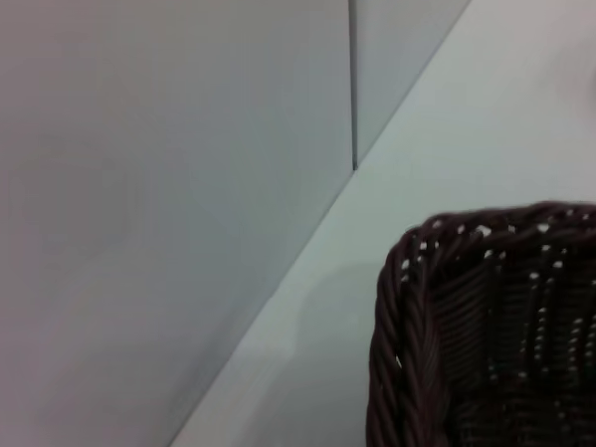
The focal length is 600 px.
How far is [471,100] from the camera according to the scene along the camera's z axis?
1.248 ft

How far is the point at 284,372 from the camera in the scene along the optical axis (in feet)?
0.994

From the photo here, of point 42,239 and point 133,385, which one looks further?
point 133,385

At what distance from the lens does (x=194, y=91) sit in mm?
179

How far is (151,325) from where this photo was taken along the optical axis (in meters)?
0.218

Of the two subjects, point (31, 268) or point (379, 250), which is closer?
point (31, 268)

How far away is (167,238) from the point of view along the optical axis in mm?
201

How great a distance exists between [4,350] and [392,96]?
0.855ft

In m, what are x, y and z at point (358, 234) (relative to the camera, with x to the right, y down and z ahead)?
(0.034, 0.006, 0.339)

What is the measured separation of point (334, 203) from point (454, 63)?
131 mm

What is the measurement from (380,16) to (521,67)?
151 mm

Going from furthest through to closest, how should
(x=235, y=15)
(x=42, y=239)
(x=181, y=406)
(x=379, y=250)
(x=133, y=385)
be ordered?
(x=379, y=250)
(x=181, y=406)
(x=133, y=385)
(x=235, y=15)
(x=42, y=239)

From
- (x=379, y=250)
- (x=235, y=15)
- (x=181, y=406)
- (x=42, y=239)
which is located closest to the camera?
(x=42, y=239)

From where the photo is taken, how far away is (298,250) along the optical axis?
32.6cm

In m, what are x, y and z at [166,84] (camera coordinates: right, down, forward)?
(-0.036, -0.038, 0.166)

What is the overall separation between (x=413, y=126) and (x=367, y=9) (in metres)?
0.122

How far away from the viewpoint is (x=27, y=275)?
151mm

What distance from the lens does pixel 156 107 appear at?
0.167 metres

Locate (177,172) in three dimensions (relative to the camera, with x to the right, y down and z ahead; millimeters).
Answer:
(-38, -16, 189)

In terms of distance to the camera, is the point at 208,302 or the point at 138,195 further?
the point at 208,302

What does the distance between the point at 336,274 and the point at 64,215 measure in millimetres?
194

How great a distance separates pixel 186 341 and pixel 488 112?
0.235 meters

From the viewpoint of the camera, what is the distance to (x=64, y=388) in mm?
187
